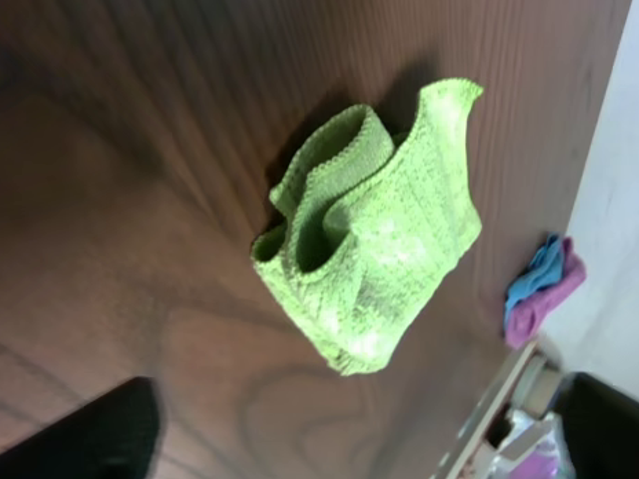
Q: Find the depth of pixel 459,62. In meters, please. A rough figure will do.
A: ~0.25 meters
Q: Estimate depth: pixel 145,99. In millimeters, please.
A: ~133 millimeters
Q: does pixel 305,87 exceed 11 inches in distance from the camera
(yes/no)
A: no
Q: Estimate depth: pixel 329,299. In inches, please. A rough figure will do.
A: ~7 inches
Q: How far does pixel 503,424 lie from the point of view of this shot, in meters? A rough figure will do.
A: ~1.28 meters
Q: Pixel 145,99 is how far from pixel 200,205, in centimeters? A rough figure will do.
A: ~4 centimeters
